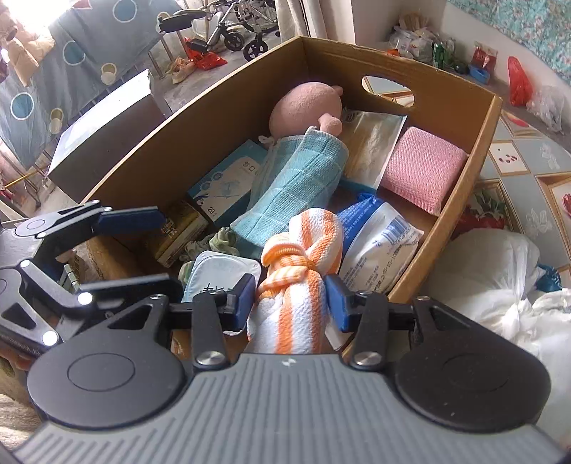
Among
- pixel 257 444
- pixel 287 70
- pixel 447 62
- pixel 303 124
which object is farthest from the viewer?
pixel 447 62

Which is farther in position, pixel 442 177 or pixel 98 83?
pixel 98 83

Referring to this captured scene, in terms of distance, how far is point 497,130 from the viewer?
0.340 meters

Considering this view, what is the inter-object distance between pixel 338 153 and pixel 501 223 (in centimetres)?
23.2

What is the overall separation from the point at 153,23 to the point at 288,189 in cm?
229.2

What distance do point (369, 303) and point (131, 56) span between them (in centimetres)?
238.9

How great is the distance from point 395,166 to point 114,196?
0.302 meters

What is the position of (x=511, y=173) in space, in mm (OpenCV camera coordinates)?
(332, -70, 296)

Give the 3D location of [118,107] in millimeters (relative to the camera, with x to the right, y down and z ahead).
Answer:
(-703, -459, 864)

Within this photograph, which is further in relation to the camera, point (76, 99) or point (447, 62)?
point (76, 99)

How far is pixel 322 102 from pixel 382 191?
0.401ft

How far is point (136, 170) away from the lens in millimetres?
248

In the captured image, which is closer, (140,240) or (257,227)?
(257,227)

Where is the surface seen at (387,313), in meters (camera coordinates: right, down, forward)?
(0.031, 0.030, 0.079)

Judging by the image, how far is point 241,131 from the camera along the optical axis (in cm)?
32.6

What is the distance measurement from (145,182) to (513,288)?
0.358m

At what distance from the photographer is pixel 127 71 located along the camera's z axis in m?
1.645

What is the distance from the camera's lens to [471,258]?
179 mm

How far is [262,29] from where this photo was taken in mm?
1495

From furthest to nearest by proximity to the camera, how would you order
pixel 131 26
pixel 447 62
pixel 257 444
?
pixel 131 26 > pixel 447 62 > pixel 257 444

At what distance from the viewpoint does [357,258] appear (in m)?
0.205

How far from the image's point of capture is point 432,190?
0.826 feet

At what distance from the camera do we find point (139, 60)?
65.26 inches
